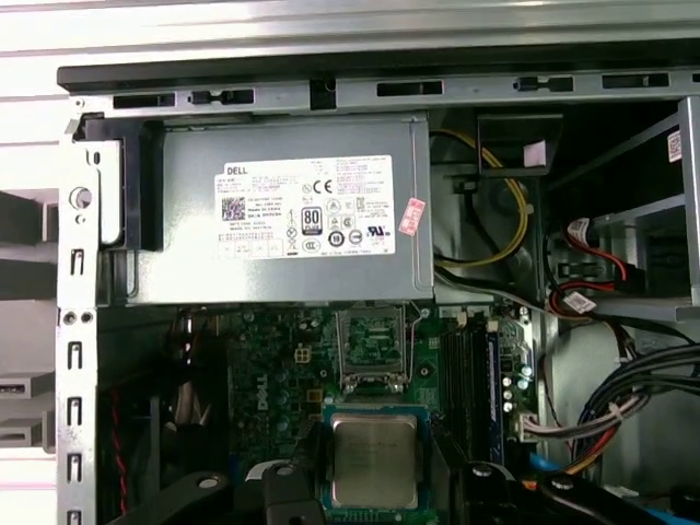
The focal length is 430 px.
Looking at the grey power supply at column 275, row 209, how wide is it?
Around 7.9 cm, I'd say.

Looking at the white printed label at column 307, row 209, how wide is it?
Around 4.2 cm, I'd say.

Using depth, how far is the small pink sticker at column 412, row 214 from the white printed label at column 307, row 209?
About 4.5 cm.

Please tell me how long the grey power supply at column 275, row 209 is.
It comes to about 11.5 cm.

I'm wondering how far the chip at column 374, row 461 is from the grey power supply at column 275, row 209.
Roughly 10.8 cm in a straight line.

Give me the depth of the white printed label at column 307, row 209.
Roughly 18.7 cm.

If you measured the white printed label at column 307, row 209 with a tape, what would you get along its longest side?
Probably 7.7 cm.

